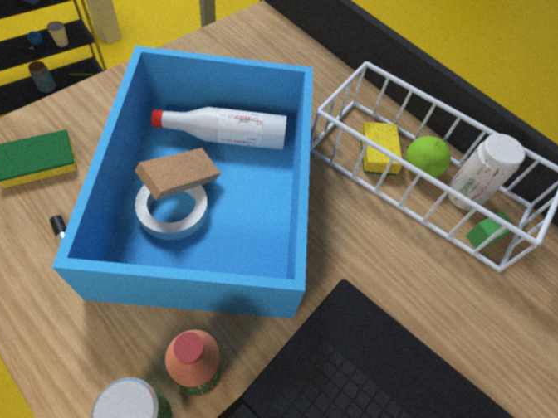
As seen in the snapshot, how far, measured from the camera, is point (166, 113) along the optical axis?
0.722 m

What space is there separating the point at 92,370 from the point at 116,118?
1.155 ft

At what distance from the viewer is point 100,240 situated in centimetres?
59.9

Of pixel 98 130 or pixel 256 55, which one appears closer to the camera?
pixel 98 130

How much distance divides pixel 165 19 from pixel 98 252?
2.087 metres

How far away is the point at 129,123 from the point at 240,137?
0.590 ft

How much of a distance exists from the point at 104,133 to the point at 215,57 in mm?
229

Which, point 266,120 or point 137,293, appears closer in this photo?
point 137,293

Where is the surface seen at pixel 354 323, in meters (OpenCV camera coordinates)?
(0.110, 0.165, 0.598)

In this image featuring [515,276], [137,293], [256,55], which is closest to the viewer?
[137,293]

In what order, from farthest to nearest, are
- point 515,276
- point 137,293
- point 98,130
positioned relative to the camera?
point 98,130, point 515,276, point 137,293

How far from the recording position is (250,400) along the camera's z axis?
0.534 meters

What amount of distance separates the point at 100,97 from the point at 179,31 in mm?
1679

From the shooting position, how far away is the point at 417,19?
2.537 meters

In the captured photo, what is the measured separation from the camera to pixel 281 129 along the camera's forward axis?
71.2cm

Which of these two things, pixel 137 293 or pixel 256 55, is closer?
pixel 137 293

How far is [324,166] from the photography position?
0.754m

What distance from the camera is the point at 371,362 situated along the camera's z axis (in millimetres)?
572

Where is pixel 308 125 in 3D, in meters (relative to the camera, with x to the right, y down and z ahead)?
(0.046, -0.129, 0.640)

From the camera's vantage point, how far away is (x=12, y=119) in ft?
2.441

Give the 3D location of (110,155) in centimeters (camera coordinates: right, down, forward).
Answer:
(-24.3, -7.7, 60.2)

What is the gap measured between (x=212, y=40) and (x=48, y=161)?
1.421 ft

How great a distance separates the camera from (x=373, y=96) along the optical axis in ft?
2.817
